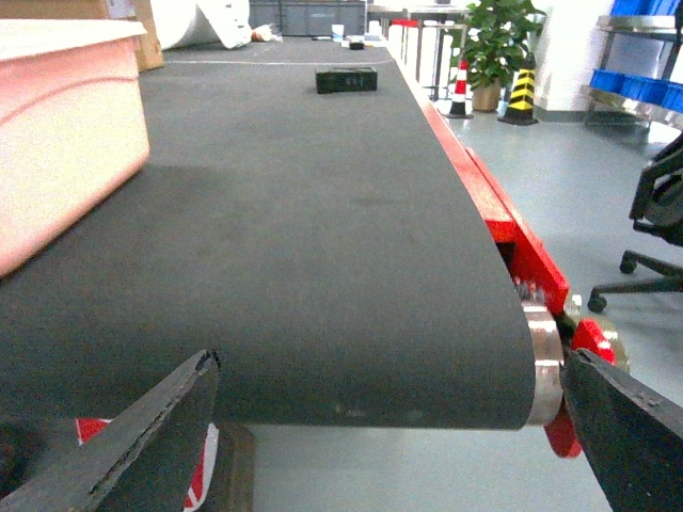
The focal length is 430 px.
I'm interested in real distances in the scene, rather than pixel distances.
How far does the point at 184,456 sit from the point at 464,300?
23.6cm

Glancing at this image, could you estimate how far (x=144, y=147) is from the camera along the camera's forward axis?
1.567 ft

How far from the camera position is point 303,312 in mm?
284

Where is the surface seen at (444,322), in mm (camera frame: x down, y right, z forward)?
(38, 63, 279)

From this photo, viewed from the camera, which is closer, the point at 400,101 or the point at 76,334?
the point at 76,334

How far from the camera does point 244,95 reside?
936mm

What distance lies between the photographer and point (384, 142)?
614mm

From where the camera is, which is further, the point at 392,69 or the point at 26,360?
the point at 392,69

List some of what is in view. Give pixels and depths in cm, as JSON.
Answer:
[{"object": "office chair", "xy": [655, 214], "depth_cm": 139.7}, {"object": "small black block", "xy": [347, 78], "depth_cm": 95.1}]

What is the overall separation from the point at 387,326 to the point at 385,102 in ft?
2.252

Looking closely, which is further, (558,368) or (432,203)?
(432,203)

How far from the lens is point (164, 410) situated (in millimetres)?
79

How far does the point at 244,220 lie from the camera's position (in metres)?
0.386

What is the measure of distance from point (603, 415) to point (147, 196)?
436 mm

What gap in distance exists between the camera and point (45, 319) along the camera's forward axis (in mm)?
280

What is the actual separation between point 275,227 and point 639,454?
0.326 meters

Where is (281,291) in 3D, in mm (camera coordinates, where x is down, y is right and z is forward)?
(19, -47, 298)

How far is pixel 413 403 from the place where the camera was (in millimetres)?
265
